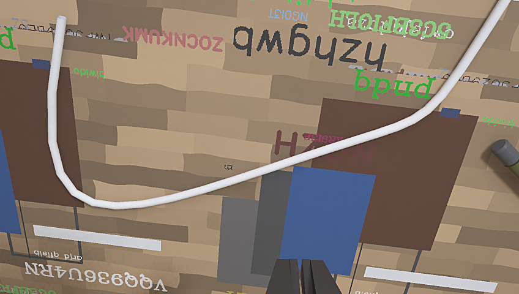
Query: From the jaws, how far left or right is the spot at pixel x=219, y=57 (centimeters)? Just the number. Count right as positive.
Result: -3.0
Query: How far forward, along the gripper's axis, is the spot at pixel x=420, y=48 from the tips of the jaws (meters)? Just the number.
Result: 0.115
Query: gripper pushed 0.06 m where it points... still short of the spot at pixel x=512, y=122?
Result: Yes.
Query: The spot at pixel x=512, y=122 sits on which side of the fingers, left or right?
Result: right
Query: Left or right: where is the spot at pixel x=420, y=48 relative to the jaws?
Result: right
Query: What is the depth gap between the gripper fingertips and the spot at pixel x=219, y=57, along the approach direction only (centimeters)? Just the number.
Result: 12.0
